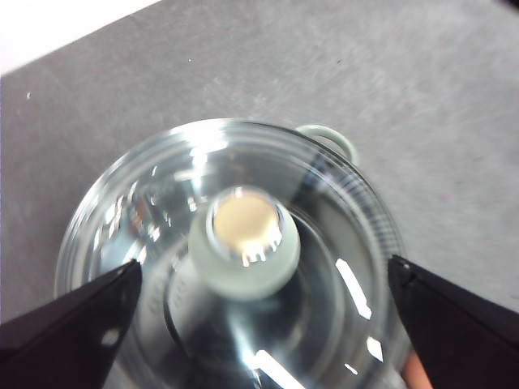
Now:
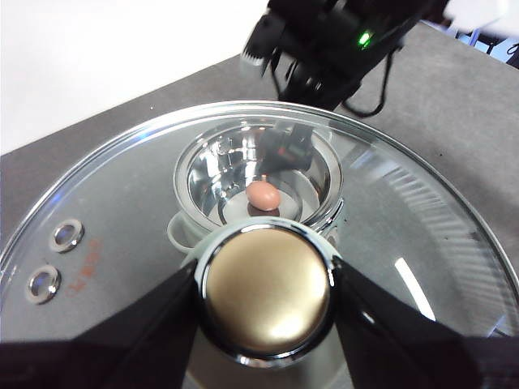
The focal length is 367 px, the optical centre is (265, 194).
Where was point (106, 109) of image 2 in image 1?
out of view
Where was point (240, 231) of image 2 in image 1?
moved
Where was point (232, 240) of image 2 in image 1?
moved
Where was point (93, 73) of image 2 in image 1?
out of view
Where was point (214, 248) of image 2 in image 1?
moved
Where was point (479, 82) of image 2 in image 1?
[504, 43]
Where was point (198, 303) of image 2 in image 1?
on the gripper
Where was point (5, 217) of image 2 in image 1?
out of view
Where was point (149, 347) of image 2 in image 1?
on the gripper
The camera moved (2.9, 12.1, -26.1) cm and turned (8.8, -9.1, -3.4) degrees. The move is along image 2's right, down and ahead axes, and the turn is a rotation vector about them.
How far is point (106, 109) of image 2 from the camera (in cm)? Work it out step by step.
In image 1: out of view, so can't triangulate
Estimated depth ≈ 82.0 cm
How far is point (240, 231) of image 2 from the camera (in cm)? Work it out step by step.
In image 1: it moved, so can't triangulate
Estimated depth ≈ 11.5 cm
